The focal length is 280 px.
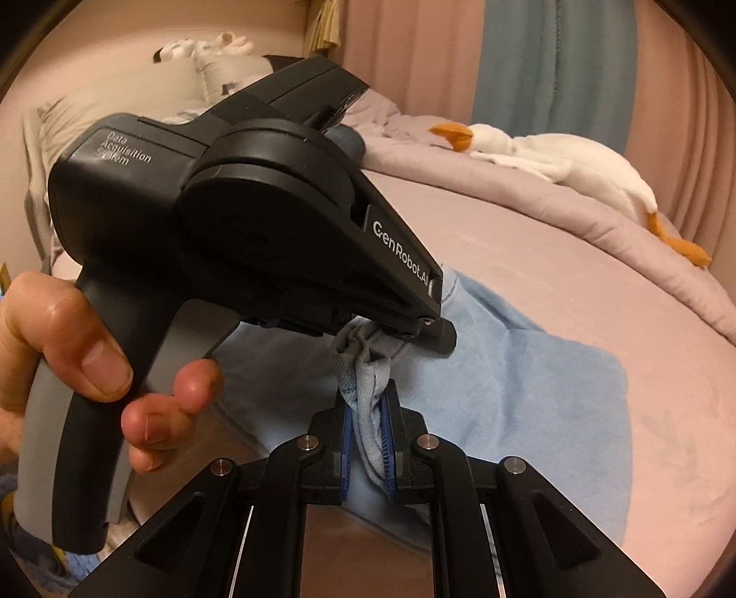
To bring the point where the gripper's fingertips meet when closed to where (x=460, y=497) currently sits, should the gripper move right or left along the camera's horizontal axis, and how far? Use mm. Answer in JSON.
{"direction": "right", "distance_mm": 24}

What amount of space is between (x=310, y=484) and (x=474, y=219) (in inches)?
18.52

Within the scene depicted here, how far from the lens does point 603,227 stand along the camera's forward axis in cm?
38.4

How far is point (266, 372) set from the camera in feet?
0.548

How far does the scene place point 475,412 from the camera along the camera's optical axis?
6.17 inches

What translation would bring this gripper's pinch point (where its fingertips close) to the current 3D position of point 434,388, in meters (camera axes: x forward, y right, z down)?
(0.032, 0.039, 0.008)

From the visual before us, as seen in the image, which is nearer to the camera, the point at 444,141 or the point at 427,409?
the point at 427,409

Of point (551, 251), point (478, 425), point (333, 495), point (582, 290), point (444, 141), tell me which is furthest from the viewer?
point (444, 141)

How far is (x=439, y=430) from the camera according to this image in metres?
0.146

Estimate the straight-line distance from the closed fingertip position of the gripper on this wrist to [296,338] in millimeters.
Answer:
77

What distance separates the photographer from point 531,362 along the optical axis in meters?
0.180

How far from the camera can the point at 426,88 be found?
97.0cm

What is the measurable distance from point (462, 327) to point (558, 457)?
11.5 centimetres

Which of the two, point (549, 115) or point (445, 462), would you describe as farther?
point (549, 115)

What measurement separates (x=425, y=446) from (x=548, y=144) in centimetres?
81.4

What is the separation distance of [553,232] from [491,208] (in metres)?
0.134

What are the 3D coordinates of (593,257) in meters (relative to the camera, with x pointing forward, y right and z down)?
(0.389, 0.415, -0.104)

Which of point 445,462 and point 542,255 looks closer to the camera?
point 445,462

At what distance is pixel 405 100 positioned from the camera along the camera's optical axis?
1.052 meters

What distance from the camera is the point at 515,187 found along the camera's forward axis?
0.457 metres

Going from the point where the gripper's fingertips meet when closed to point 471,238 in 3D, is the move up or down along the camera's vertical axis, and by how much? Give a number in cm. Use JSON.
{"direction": "up", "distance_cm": 14.8}

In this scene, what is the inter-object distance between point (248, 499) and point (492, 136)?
85.5 centimetres

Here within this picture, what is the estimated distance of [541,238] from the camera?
41.7cm

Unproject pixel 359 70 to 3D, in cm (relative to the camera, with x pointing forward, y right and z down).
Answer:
(102.3, -3.6, -121.5)

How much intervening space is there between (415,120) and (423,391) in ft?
3.672

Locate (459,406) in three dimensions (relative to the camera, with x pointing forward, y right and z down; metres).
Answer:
(0.157, 0.055, 0.056)

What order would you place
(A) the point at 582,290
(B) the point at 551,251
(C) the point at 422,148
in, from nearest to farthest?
1. (A) the point at 582,290
2. (B) the point at 551,251
3. (C) the point at 422,148
